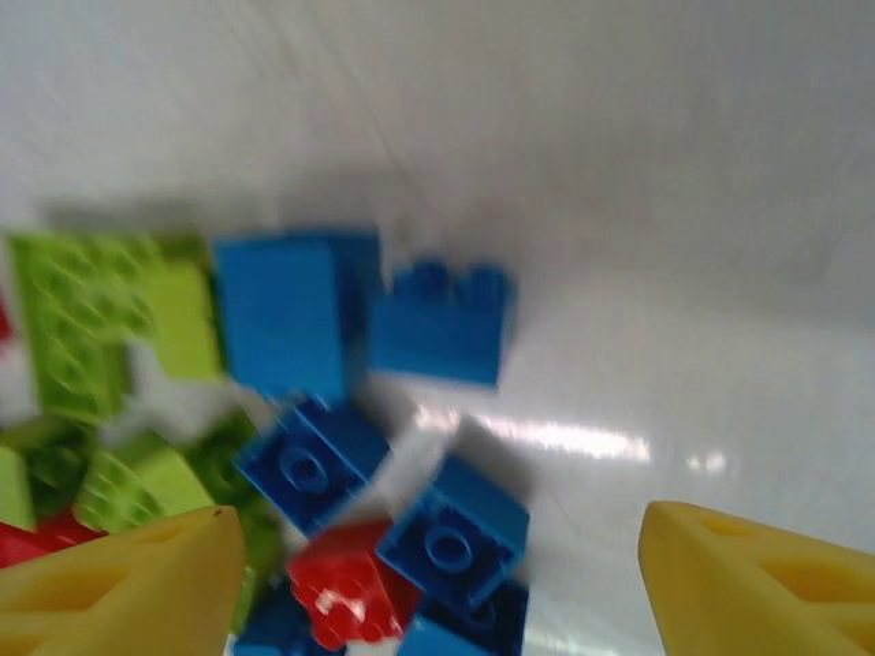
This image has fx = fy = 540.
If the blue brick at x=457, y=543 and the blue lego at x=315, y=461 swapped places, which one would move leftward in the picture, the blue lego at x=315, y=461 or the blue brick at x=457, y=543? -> the blue brick
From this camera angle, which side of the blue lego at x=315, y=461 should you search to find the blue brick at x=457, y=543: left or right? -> right
